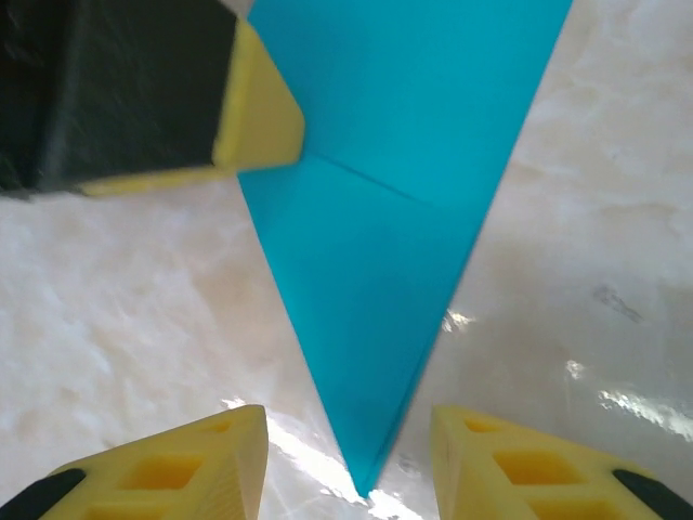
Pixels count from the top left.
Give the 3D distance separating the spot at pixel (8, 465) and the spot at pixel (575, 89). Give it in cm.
27.8
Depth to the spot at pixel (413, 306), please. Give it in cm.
14.2
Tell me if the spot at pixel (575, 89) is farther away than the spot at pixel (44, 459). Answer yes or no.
No.
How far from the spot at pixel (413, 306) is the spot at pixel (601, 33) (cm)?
10.6
